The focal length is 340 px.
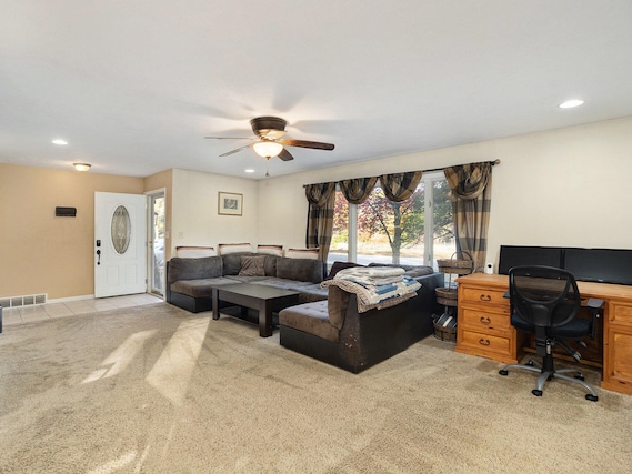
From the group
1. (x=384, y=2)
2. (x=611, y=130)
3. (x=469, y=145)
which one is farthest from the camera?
(x=469, y=145)

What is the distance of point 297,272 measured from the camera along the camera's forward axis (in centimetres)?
568

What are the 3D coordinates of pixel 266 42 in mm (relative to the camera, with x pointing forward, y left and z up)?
(2013, 296, 1149)

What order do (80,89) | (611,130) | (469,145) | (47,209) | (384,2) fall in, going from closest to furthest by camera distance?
1. (384,2)
2. (80,89)
3. (611,130)
4. (469,145)
5. (47,209)

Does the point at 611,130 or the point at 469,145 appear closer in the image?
the point at 611,130

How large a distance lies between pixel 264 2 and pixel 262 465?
236 cm

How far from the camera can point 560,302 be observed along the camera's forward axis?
2653 millimetres

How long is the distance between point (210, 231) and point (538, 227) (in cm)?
517

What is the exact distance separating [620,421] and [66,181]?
7780 millimetres

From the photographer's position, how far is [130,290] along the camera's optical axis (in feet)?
21.6

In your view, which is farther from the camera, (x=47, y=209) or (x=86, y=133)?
(x=47, y=209)

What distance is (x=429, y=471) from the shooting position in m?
1.78

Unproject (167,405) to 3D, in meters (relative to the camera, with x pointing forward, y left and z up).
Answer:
(2.42, 1.06, -1.20)

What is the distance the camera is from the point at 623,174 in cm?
323

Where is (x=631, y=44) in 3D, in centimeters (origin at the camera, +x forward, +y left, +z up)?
(203, -186, 113)

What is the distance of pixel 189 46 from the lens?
80.2 inches

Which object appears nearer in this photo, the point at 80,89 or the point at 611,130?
the point at 80,89

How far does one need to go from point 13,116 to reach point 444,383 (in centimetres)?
461

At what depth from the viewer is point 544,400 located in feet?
8.40

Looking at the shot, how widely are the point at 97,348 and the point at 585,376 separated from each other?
4.74m

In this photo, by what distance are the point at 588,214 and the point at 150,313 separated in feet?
18.5

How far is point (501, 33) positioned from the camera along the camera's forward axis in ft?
6.33

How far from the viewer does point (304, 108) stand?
10.0 feet
